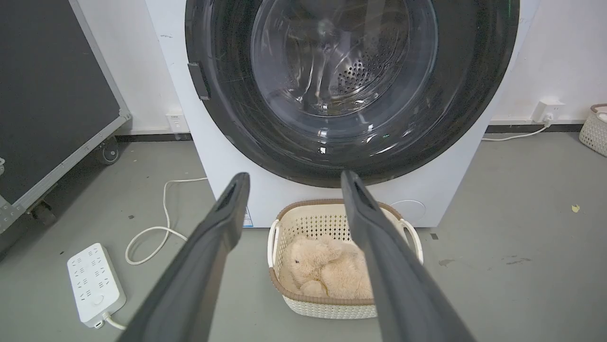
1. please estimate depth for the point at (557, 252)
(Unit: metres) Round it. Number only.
0.59
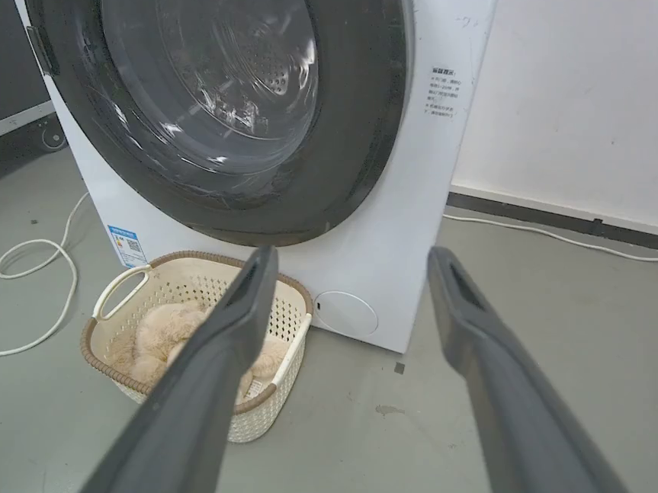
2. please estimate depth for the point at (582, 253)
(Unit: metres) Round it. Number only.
0.91
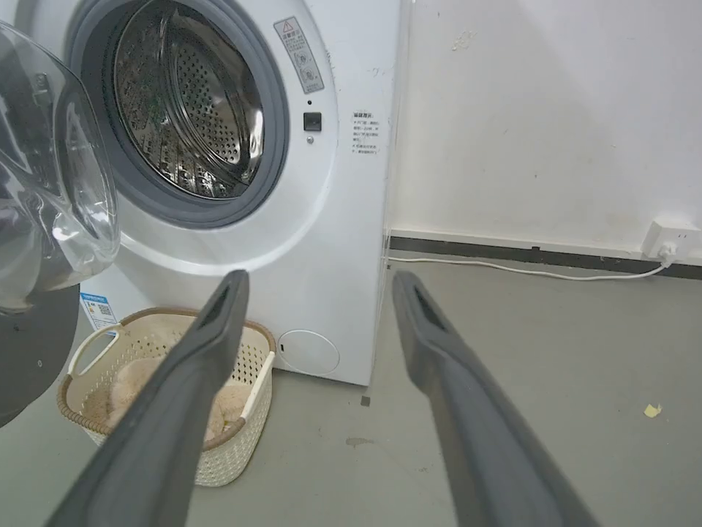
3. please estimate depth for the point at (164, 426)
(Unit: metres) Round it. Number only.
0.06
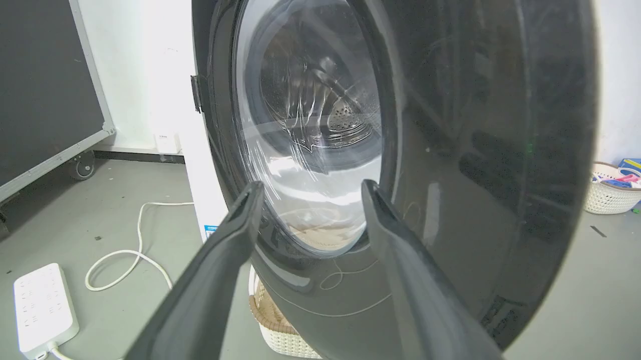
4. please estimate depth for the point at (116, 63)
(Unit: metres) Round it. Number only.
0.94
